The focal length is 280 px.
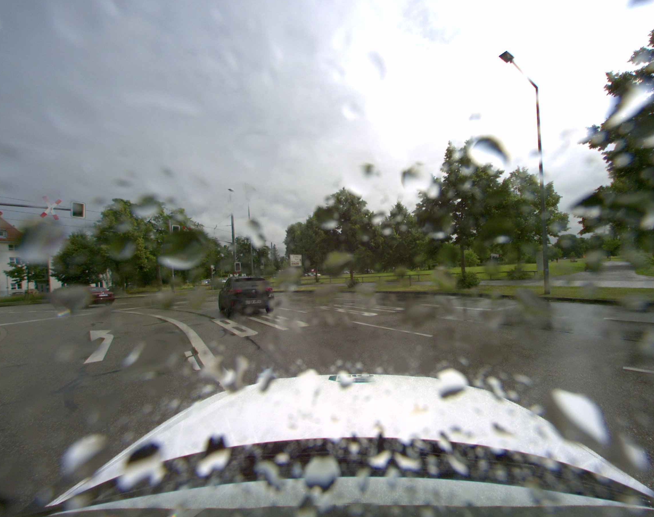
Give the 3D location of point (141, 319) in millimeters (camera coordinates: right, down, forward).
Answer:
(-7495, 2460, 11772)

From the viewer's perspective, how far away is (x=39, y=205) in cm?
1704

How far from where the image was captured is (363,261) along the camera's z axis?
69.2 metres

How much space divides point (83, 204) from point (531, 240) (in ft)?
102

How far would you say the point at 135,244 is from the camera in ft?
113

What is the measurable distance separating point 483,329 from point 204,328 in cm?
844

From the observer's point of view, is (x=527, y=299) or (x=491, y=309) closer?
(x=491, y=309)

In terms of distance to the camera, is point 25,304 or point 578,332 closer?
point 578,332

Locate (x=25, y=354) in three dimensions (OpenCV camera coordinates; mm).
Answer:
(-6677, 2125, 6622)

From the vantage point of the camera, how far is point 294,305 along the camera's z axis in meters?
10.8

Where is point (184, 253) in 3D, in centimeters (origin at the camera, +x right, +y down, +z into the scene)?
(-2547, -75, 5212)

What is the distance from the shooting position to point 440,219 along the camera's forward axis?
16965mm

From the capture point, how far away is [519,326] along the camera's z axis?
21.3 feet

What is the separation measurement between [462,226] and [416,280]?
1237cm

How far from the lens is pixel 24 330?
10550 millimetres

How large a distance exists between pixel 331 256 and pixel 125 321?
89.3 feet

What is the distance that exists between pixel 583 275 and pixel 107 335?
89.6 ft

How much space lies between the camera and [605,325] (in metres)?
5.99

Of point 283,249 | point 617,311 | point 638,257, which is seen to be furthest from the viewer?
point 638,257

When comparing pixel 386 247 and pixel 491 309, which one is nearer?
pixel 491 309

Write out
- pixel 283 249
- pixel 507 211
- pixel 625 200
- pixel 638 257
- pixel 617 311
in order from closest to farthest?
pixel 617 311 → pixel 625 200 → pixel 507 211 → pixel 283 249 → pixel 638 257

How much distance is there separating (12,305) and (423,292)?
43.5 metres

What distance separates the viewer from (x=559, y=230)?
20.1m
